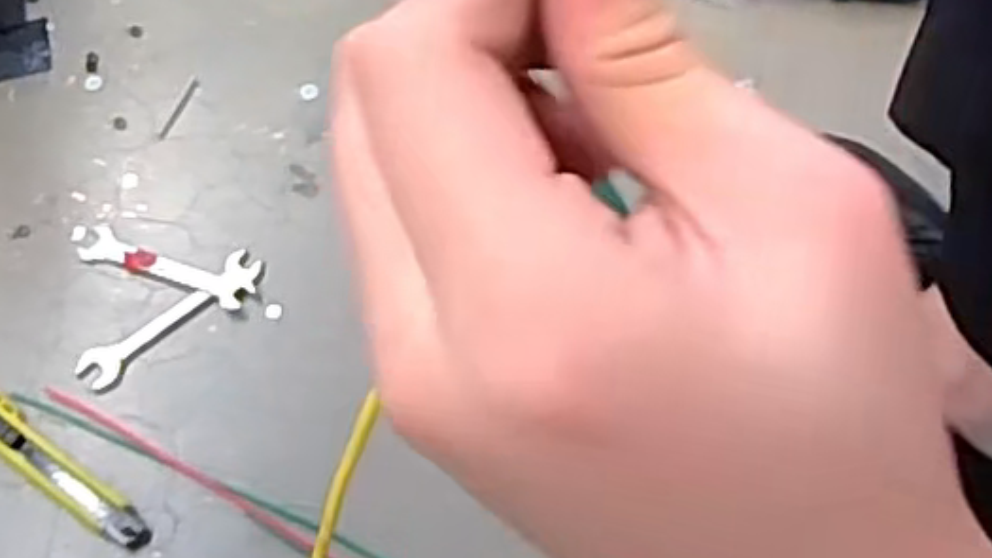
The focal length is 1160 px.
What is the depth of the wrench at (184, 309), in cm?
84.0
